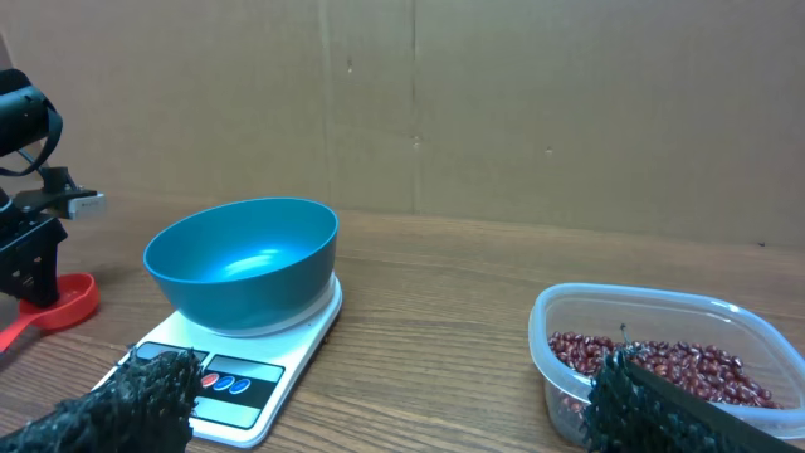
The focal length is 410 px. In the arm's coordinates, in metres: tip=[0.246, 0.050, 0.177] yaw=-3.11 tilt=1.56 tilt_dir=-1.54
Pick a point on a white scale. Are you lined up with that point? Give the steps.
White scale: at (255, 365)
Where the gripper would land if it went straight down: below the picture
Offset right in the picture ~ -0.120 m
Offset up in the picture ~ 0.179 m
Picture right, in the arm's axes = (cos(yaw), sin(yaw)) = (cos(-3.11), sin(-3.11)) = (-1.000, -0.032)
Picture up, in the arm's axes = (-sin(yaw), cos(yaw)) = (0.032, -1.000)
Move = offset right * picture right + offset up * picture up = -0.120 * (-1.000, -0.032) + 0.179 * (0.032, -1.000) = (0.126, -0.175) m
Goal = tip + move = (0.246, 0.050) + (0.126, -0.175) = (0.372, -0.125) m
Distance to move = sqrt(0.126**2 + (-0.175)**2) = 0.216 m
Lined up (within 0.02 m)? 0.216 >= 0.02, so no
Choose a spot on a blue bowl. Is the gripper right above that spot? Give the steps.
Blue bowl: at (239, 262)
Where the gripper would land if it went straight down: below the picture
Offset right in the picture ~ -0.174 m
Offset up in the picture ~ 0.304 m
Picture right, in the arm's axes = (cos(yaw), sin(yaw)) = (cos(-3.11), sin(-3.11)) = (-1.000, -0.032)
Picture up, in the arm's axes = (-sin(yaw), cos(yaw)) = (0.032, -1.000)
Move = offset right * picture right + offset up * picture up = -0.174 * (-1.000, -0.032) + 0.304 * (0.032, -1.000) = (0.184, -0.298) m
Goal = tip + move = (0.246, 0.050) + (0.184, -0.298) = (0.430, -0.248) m
Distance to move = sqrt(0.184**2 + (-0.298)**2) = 0.350 m
Lined up (within 0.02 m)? 0.350 >= 0.02, so no
